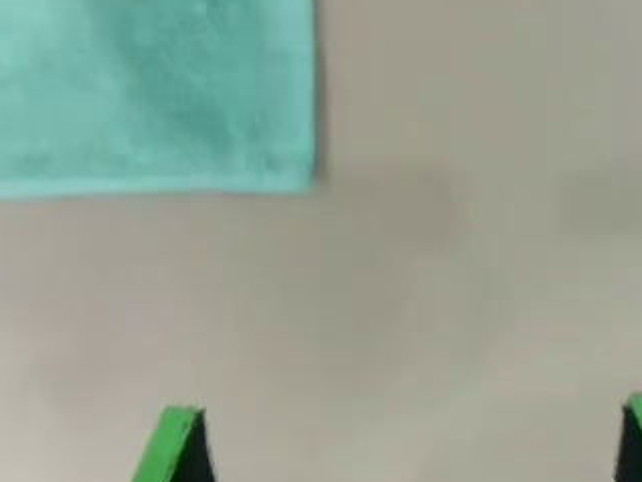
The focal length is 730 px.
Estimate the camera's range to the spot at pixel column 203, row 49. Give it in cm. Around 24.3 cm.
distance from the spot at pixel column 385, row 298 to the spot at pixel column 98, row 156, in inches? Around 4.6 in.
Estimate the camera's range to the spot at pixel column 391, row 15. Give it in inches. Around 9.1 in.
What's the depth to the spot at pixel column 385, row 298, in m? Around 0.267 m.
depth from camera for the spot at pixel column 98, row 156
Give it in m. Around 0.262 m.
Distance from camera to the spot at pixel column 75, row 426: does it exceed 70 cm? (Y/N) N.
